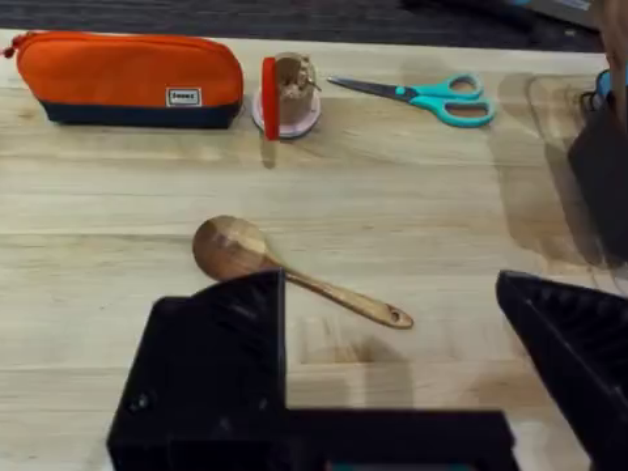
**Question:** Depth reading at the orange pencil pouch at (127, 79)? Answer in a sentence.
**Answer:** That's 0.49 m.

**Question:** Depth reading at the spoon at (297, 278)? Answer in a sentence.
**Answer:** That's 0.50 m.

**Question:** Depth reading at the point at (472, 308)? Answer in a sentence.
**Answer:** That's 0.52 m.

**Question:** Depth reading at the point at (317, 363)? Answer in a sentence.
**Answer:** That's 0.48 m.

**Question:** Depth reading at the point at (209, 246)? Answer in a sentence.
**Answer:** That's 0.49 m.

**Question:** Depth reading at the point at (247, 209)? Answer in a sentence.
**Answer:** That's 0.53 m.

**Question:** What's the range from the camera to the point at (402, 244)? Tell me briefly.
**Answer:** Depth: 0.54 m.

